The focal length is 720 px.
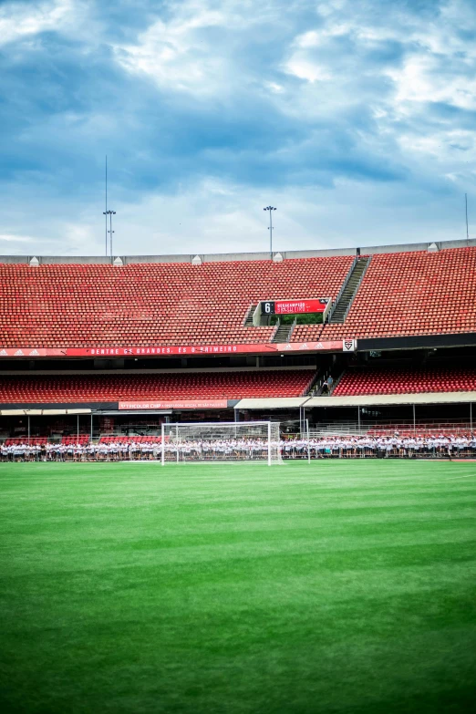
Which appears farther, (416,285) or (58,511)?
(416,285)

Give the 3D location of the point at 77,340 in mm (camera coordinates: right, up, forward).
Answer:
(-9747, 1000, 44000)

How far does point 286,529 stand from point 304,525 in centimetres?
38

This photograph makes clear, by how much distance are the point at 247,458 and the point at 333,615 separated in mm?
26036

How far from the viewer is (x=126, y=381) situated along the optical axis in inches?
1737

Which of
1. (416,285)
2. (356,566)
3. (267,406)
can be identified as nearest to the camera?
(356,566)

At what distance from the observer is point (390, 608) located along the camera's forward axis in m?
6.16

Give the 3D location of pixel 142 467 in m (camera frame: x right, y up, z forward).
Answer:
(-3.79, -4.38, 28.70)

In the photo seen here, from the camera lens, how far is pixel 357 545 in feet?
28.8

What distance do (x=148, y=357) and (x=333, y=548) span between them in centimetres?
3551

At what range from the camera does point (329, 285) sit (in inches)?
1864

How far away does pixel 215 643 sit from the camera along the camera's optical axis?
17.8 feet

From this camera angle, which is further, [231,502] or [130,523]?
[231,502]

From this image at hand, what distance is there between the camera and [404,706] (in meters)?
4.29

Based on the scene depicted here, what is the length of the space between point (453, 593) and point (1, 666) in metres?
3.93

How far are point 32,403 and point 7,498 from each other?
85.8 feet

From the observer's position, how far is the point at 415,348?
39.6 m

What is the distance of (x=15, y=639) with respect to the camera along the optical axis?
5645 millimetres

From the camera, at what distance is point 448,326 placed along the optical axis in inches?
1572

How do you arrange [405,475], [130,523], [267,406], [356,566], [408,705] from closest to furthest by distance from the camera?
[408,705] → [356,566] → [130,523] → [405,475] → [267,406]

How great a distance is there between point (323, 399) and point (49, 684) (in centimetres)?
3377

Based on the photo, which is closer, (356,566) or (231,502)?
(356,566)

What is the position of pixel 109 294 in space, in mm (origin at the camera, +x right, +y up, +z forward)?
(-8668, 4257, 48875)
